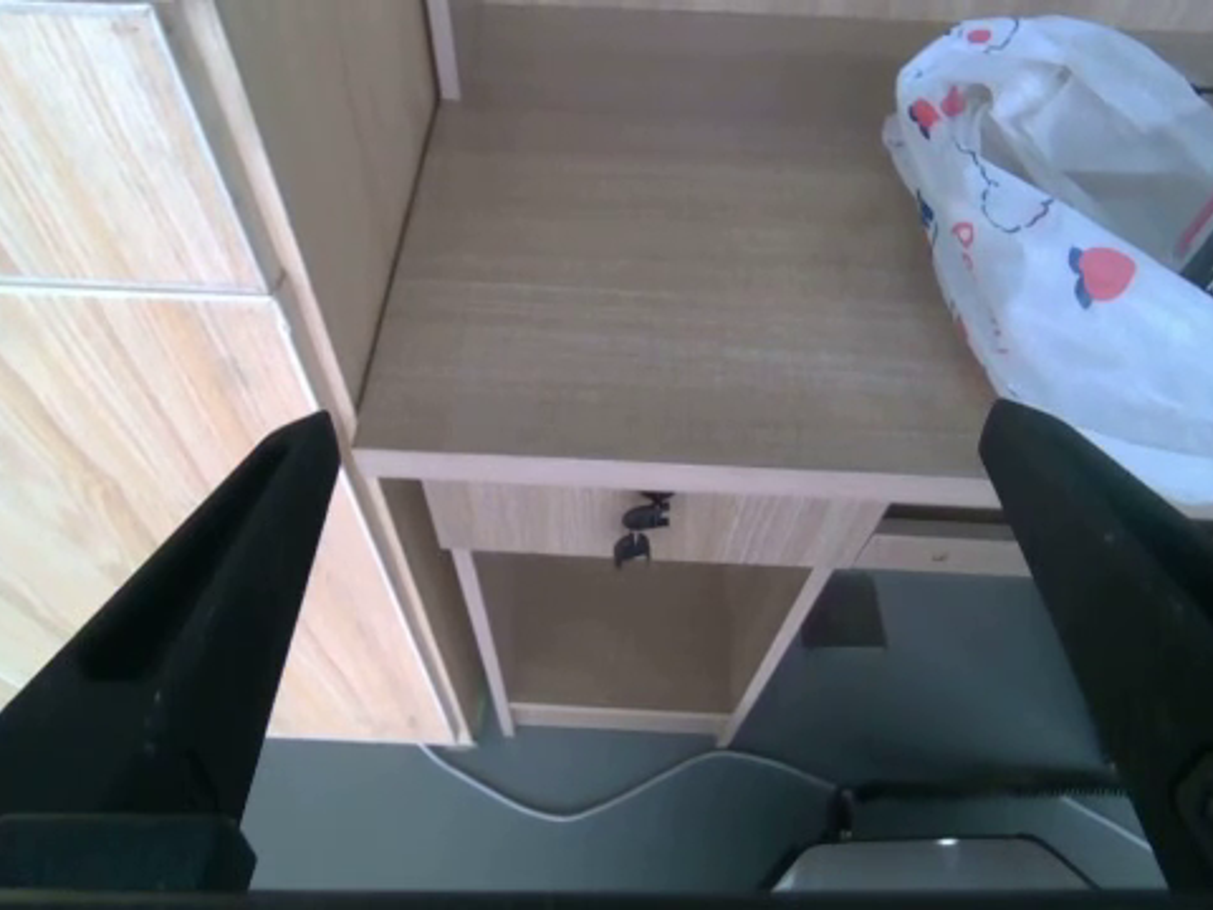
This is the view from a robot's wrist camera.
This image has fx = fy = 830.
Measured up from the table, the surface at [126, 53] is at 0.220 meters.
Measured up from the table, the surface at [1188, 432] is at 0.051 meters.
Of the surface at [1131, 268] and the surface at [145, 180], the surface at [145, 180] is higher.
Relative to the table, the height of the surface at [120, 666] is 0.297 meters.
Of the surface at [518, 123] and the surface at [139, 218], the surface at [139, 218] is higher.
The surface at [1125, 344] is 0.088 meters above the table.
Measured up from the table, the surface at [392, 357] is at 0.000 meters.
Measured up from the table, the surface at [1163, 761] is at 0.292 meters.
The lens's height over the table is 0.380 meters.
